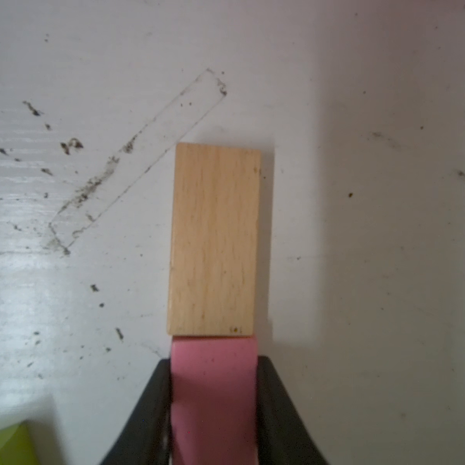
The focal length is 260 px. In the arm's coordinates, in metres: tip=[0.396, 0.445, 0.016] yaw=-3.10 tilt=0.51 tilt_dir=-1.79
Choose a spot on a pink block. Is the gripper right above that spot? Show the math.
Pink block: pixel (213, 406)
Going straight down, the gripper lands at: (208, 377)
Offset right in the image ≈ -0.001 m
Offset up in the image ≈ -0.002 m
Image right, in the arm's axes = (cos(yaw), sin(yaw)) = (cos(-3.10), sin(-3.10)) = (-0.999, -0.042)
Image up, in the arm's axes = (-sin(yaw), cos(yaw)) = (0.042, -0.999)
Move = offset right * image right + offset up * image up = -0.001 * (-0.999, -0.042) + (-0.002) * (0.042, -0.999) = (0.001, 0.002) m
Goal = tip + move = (0.396, 0.445) + (0.001, 0.002) = (0.397, 0.447) m
Length of the move = sqrt(0.001^2 + 0.002^2) = 0.002 m
Lined up (within 0.02 m)? 0.002 < 0.02, so yes
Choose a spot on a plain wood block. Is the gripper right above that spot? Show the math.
Plain wood block: pixel (215, 239)
Going straight down, the gripper lands at: (208, 377)
Offset right in the image ≈ 0.000 m
Offset up in the image ≈ 0.047 m
Image right, in the arm's axes = (cos(yaw), sin(yaw)) = (cos(-3.10), sin(-3.10)) = (-0.999, -0.042)
Image up, in the arm's axes = (-sin(yaw), cos(yaw)) = (0.042, -0.999)
Move = offset right * image right + offset up * image up = 0.000 * (-0.999, -0.042) + 0.047 * (0.042, -0.999) = (0.002, -0.047) m
Goal = tip + move = (0.396, 0.445) + (0.002, -0.047) = (0.398, 0.398) m
Length of the move = sqrt(0.002^2 + (-0.047)^2) = 0.047 m
Lined up (within 0.02 m)? 0.047 >= 0.02, so no
